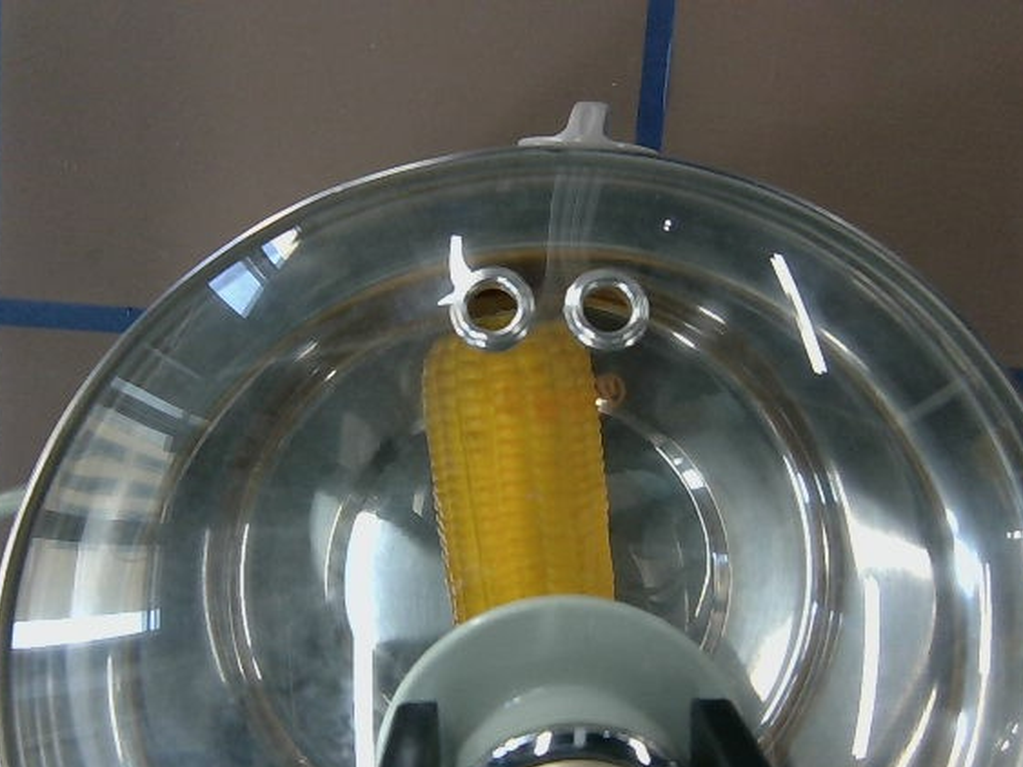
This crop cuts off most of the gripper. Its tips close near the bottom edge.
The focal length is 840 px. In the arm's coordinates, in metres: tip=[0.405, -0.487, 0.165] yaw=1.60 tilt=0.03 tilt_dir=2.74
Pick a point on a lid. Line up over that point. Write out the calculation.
Lid: pixel (842, 508)
Going straight down, the gripper lands at: (564, 746)
Error right in the picture ≈ 0.089 m
Error up in the picture ≈ 0.030 m
Picture right, in the arm's axes = (cos(yaw), sin(yaw)) = (cos(1.60), sin(1.60)) = (-0.029, 1.000)
Picture up, in the arm's axes = (-sin(yaw), cos(yaw)) = (-1.000, -0.029)
Move = error right × picture right + error up × picture up = 0.089 × (-0.029, 1.000) + 0.030 × (-1.000, -0.029) = (-0.033, 0.088) m
New position = tip + move = (0.405, -0.487) + (-0.033, 0.088) = (0.372, -0.399) m
Distance to move = √((-0.033)² + 0.088²) = 0.094 m
Lined up before moving (within 0.02 m)? 0.094 ≥ 0.02, so no
